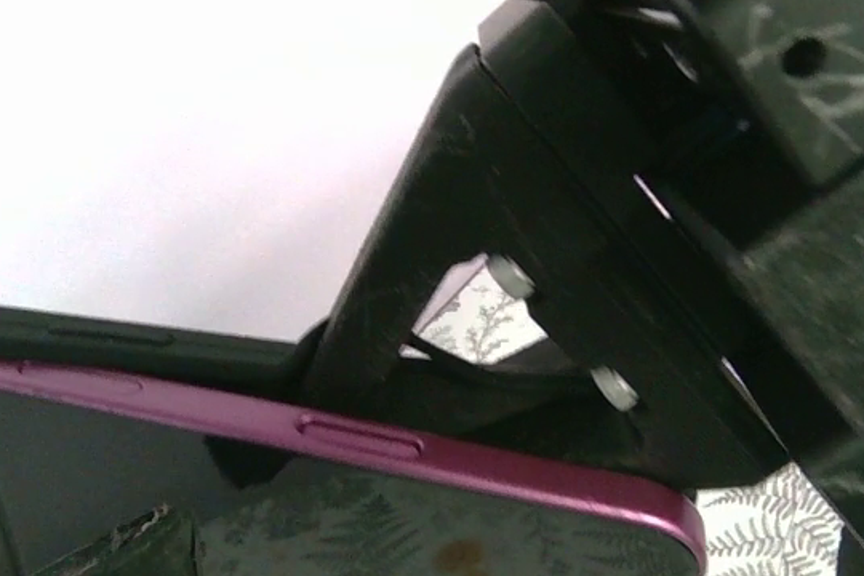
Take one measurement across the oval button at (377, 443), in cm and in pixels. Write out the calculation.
Actual size ≈ 1.7 cm
Edge pixels: (299, 428), (422, 452)
Apparent size = √((422 − 299)² + (452 − 428)²) = 125 px
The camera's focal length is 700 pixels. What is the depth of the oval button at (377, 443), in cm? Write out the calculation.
Distance from the camera = focal length × actual size ÷ apparent size = 700 × 1.7 ÷ 125 = 9.5 cm
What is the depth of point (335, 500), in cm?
9.6
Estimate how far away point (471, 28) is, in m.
0.52
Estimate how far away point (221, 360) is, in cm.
9.8
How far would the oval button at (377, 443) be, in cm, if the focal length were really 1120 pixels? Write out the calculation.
Distance from the camera = focal length × actual size ÷ apparent size = 1120 × 1.7 ÷ 125 = 15.2 cm
